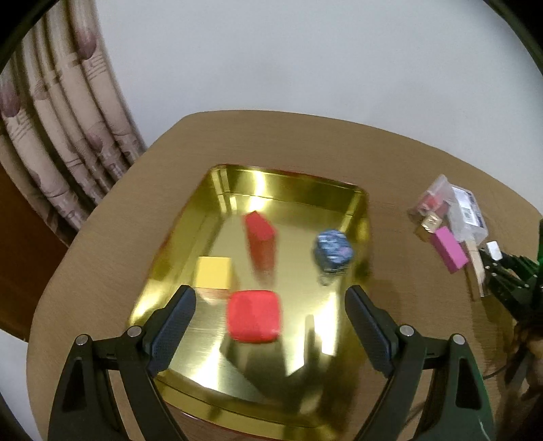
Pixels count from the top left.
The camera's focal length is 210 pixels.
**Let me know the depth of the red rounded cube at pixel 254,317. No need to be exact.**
approximately 16 centimeters

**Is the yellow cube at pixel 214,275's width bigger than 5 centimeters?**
no

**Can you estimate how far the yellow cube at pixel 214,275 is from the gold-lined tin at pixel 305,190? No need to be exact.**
approximately 15 centimeters

